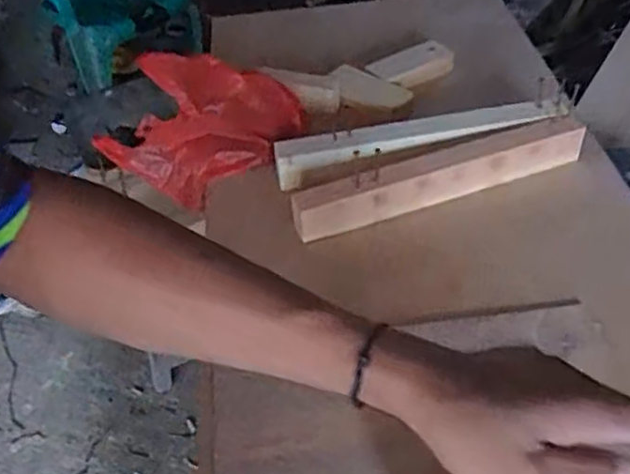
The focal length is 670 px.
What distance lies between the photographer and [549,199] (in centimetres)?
85.9

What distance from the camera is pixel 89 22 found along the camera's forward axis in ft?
7.888

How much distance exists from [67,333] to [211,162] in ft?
3.381

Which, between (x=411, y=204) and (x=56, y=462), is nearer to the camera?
(x=411, y=204)

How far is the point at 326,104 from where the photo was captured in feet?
3.538

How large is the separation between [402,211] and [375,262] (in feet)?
0.255

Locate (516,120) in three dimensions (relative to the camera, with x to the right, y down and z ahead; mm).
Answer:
(290, -168, 967)

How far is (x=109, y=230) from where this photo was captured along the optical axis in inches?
14.85

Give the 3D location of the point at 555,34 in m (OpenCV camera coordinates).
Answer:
(0.925, -0.779, 2.577)

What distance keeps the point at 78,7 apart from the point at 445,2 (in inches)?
69.90

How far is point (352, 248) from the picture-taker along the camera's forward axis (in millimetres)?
915

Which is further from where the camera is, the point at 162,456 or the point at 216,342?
the point at 162,456

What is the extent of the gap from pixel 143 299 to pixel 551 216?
62.6 centimetres

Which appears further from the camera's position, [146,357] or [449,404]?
[146,357]

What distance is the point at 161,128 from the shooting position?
0.979 meters

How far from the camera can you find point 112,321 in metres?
0.377

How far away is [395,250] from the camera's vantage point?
0.879 meters

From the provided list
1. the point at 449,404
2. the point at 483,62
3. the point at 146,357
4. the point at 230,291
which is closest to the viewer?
the point at 449,404

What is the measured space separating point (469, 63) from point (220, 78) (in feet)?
1.533

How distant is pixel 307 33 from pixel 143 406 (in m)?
0.986

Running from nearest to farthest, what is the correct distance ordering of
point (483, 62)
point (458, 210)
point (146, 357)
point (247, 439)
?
1. point (247, 439)
2. point (458, 210)
3. point (483, 62)
4. point (146, 357)

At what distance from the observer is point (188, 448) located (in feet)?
5.145

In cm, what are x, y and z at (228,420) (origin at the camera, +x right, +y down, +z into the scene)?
(-9.3, 19.6, 71.5)
